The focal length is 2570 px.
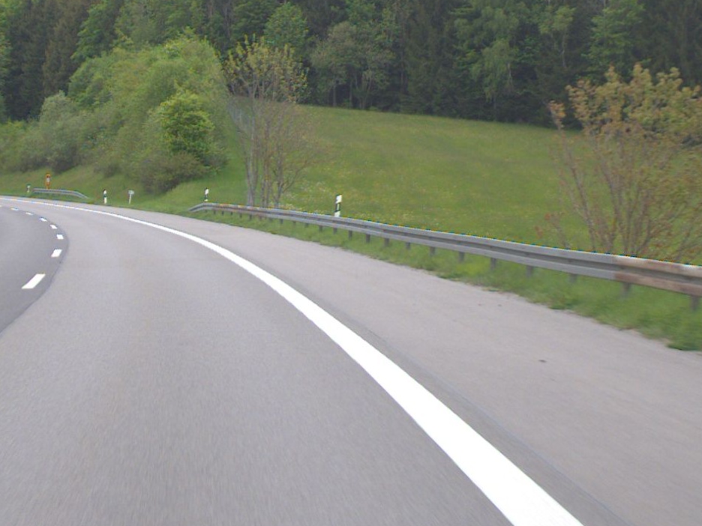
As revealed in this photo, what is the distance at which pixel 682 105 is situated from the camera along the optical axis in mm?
63229

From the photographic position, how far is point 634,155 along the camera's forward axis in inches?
2577

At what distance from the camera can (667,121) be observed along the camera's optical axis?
64950 millimetres

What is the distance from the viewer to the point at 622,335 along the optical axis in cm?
2575

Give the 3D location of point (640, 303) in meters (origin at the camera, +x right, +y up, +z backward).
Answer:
(3.33, -0.45, -29.77)

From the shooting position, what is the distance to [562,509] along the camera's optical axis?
12002 mm

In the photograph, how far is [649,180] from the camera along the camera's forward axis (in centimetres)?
6323

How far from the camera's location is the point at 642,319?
93.0 ft

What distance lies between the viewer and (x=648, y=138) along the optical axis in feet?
215

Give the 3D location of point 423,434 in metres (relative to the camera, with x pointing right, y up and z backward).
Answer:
(0.44, -1.03, -15.52)

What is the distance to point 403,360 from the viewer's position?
864 inches

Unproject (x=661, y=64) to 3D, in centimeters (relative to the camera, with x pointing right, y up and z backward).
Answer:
(782, 497, -6490)
